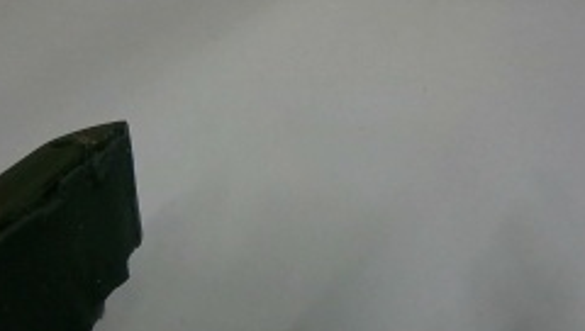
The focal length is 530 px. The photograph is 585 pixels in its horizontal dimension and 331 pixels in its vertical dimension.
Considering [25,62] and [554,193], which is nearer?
[554,193]

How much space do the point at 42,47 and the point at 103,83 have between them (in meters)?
0.032

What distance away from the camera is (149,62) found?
194 mm

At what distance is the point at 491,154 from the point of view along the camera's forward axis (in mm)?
166

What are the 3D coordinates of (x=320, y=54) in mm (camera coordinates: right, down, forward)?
(11, -42, 195)

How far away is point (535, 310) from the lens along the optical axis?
0.135 metres

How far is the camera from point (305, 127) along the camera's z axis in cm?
17.4

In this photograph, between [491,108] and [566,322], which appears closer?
[566,322]

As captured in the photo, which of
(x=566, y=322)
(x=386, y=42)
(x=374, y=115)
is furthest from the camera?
(x=386, y=42)

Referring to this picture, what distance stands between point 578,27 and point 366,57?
9.3 centimetres

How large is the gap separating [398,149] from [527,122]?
4.8 cm

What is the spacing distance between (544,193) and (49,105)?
0.161 meters

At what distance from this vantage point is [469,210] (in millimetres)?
154

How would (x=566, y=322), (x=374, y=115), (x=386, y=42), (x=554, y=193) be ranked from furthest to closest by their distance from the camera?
(x=386, y=42), (x=374, y=115), (x=554, y=193), (x=566, y=322)

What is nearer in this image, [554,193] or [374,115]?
[554,193]

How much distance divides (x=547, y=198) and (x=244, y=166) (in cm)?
9.3

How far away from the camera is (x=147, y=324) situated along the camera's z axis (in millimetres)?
137

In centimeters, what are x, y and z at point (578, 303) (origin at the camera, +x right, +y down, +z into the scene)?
(7.6, 3.7, 13.6)

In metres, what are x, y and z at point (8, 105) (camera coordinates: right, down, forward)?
(-0.092, -0.020, 0.182)

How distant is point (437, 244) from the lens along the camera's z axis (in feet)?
0.484

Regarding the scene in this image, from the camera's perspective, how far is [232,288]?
5.58 inches

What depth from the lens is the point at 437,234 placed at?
0.149 meters

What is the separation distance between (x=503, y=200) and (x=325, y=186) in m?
0.054
